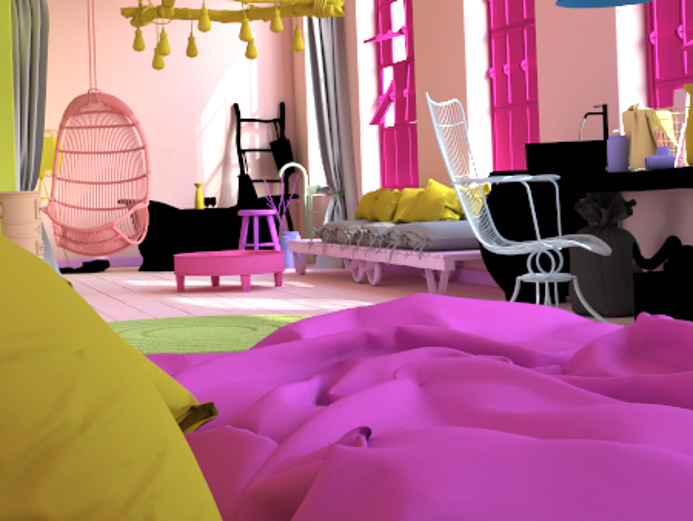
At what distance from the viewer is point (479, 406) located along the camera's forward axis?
2.34 meters

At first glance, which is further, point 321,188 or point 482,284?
point 321,188

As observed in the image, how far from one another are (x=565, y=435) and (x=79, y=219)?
12825mm

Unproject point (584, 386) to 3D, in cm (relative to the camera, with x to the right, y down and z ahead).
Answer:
(43, 22, 252)

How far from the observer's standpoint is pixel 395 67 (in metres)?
12.6

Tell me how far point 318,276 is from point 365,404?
9749 millimetres

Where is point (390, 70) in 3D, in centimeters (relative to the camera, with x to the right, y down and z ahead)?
(42, -183, 1312)

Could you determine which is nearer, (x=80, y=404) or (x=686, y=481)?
(x=80, y=404)

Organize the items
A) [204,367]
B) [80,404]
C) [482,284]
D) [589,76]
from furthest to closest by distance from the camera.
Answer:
[482,284]
[589,76]
[204,367]
[80,404]

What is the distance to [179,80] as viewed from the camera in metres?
14.8

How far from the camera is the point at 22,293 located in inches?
60.2

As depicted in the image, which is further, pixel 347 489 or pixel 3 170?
pixel 3 170

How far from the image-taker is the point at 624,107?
840cm

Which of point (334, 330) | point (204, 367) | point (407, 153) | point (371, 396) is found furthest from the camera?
point (407, 153)

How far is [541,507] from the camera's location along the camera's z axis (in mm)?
1796

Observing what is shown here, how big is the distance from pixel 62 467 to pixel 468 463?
578mm

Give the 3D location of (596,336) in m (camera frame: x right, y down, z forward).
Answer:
(0.61, 0.18, 3.40)

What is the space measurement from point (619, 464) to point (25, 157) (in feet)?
36.5

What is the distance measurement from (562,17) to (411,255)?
192 centimetres

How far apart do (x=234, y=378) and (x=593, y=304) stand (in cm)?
527

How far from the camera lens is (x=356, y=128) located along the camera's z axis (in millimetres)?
13149

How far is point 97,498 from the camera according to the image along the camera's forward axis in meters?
1.46

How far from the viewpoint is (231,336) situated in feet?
22.1
